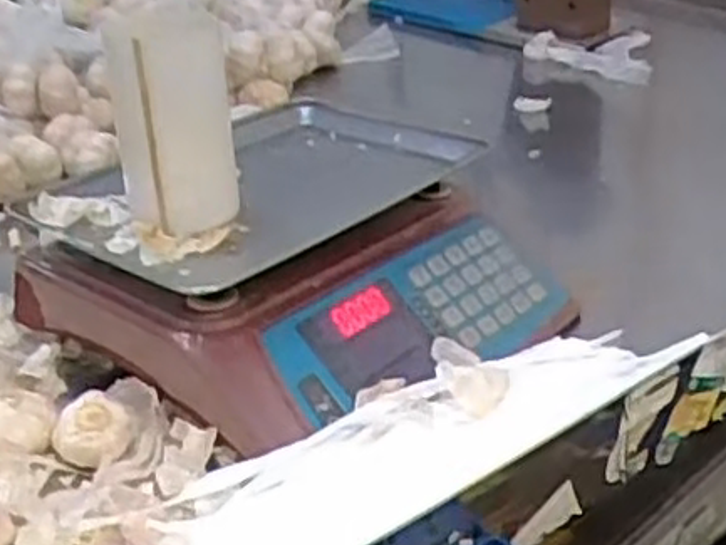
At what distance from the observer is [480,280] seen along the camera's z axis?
0.803m

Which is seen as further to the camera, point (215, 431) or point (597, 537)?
point (597, 537)

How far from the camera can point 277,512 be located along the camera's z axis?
633mm

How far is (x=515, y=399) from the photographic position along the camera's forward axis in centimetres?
71.2

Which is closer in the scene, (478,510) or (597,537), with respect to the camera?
(478,510)

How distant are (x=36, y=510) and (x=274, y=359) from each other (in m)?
0.169

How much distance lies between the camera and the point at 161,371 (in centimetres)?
72.7

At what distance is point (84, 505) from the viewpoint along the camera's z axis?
25.96 inches

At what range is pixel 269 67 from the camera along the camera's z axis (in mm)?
1209

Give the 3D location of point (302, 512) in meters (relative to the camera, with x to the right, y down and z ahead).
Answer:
(-0.035, 0.141, 0.632)

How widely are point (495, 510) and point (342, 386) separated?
5.03 inches

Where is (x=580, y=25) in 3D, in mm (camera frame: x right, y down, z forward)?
(290, -328, 1408)

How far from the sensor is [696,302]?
133.8 cm

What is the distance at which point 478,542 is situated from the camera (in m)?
0.654

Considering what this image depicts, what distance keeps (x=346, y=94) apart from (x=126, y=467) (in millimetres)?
851

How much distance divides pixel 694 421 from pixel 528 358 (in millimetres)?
135

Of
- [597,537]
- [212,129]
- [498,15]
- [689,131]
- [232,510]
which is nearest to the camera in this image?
[232,510]

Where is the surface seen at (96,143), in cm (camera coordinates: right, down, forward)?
(-26.3, -12.7, 106.7)

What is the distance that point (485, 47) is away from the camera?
1476 millimetres

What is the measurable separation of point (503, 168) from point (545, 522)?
48.6cm

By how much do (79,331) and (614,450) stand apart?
0.391 m

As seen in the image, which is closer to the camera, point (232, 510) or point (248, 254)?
point (232, 510)

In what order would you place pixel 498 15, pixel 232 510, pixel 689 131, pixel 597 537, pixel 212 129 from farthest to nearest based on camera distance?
pixel 498 15 > pixel 689 131 > pixel 597 537 > pixel 212 129 > pixel 232 510
